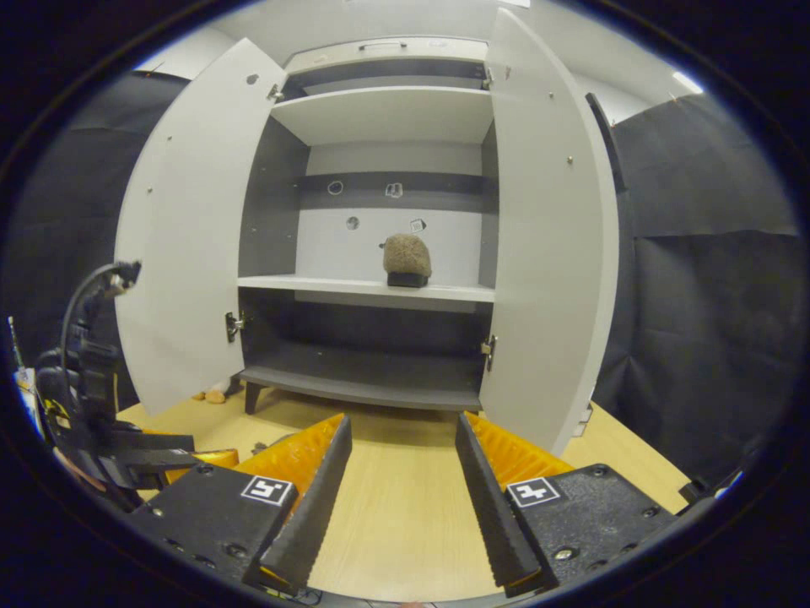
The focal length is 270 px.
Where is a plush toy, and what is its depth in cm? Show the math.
Pixel: (407, 260)
Edges: (383, 260), (429, 260)
Span in the image = 429 - 383 = 46 px
Physical span ≈ 6.7 cm
Distance from the camera = focal length * physical span / span in the image = 270 * 6.7 / 46 = 39.3 cm
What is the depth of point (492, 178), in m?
0.479
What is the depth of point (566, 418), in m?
0.160
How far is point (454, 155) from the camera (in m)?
0.593
